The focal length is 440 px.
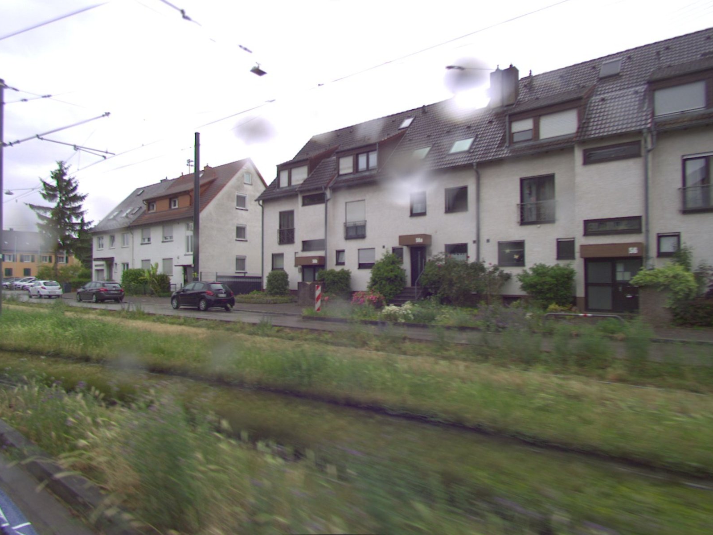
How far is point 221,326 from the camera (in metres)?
13.5

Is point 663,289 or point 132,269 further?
point 132,269

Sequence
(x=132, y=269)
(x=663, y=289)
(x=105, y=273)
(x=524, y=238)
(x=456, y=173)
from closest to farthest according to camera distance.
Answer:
(x=663, y=289) → (x=524, y=238) → (x=456, y=173) → (x=132, y=269) → (x=105, y=273)

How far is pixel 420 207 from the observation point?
76.9ft

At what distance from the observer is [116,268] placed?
44208 millimetres

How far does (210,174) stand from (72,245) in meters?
21.8

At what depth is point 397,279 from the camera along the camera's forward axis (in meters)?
22.7

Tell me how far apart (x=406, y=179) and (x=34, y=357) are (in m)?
19.2

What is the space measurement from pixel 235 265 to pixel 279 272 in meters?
11.7

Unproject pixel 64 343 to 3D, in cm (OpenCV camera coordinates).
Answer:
(-593, 150, 879)

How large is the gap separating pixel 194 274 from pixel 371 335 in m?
22.6

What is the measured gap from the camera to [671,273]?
1442cm

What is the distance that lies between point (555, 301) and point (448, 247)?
5.95 m

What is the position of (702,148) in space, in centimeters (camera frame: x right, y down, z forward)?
(1231, -414, 1642)

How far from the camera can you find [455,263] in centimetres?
1945

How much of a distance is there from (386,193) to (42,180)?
46100 mm

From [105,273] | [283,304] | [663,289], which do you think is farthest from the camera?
[105,273]

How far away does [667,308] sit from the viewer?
14571 mm

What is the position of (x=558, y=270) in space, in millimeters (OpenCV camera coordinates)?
(7899, 123, 17822)

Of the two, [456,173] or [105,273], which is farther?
[105,273]

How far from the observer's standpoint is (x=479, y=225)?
69.8ft

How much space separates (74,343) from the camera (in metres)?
8.93

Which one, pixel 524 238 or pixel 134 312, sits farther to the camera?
pixel 524 238
